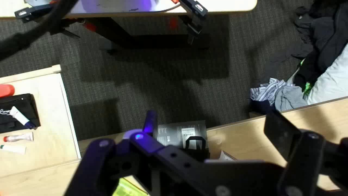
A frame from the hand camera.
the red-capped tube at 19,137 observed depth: 0.606 meters.
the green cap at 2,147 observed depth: 0.618 meters.
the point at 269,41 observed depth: 1.283 meters.
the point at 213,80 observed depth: 1.303 meters.
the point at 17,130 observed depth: 0.610 meters.
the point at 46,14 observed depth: 0.447 meters.
